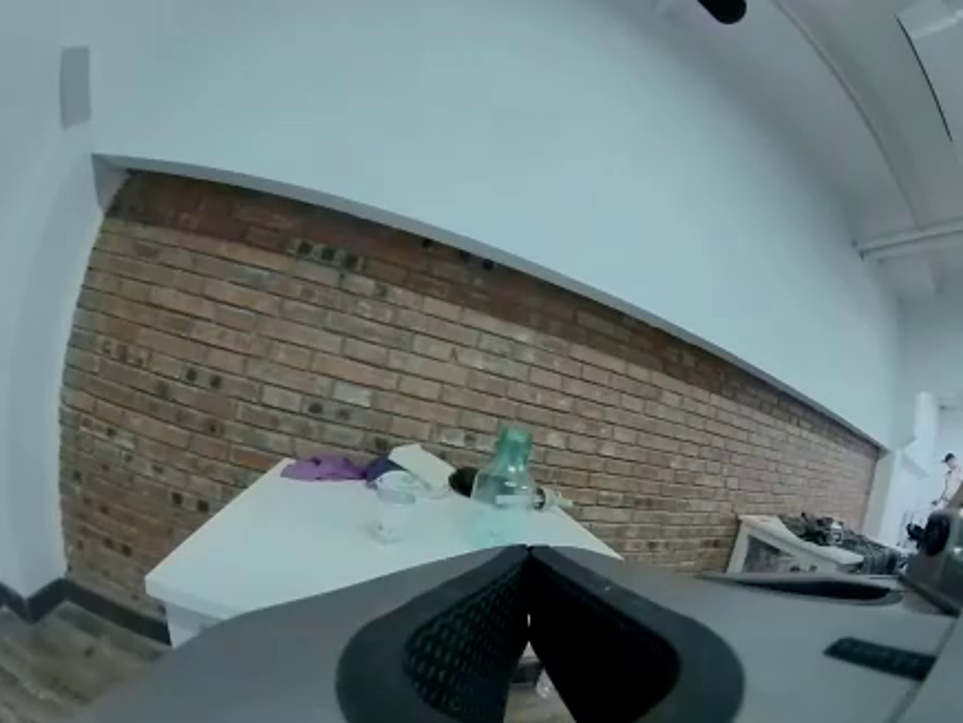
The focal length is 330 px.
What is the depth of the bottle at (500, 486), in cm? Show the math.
Real size ≈ 12.1 cm
Edges: (473, 486), (535, 486)
Size in pixels = 535 − 473 = 62 px
Depth = focal length × real size ÷ size in pixels = 330 × 12.1 ÷ 62 = 64.4 cm
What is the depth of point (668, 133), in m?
1.041
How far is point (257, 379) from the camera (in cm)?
73.7
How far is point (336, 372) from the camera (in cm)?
81.5
